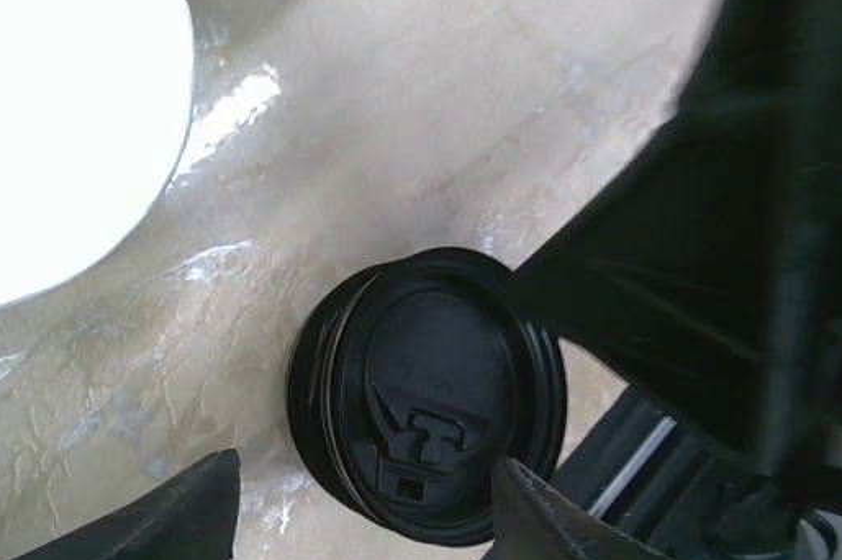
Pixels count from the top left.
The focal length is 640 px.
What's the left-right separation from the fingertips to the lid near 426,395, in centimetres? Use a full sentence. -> The side offset from the fingertips to the lid near 426,395 works out to 1.8 cm right.
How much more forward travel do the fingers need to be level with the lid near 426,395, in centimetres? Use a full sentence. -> Ignoring sideways offset, the lid near 426,395 is ahead of the fingertips along the tool axis by 5.2 cm.
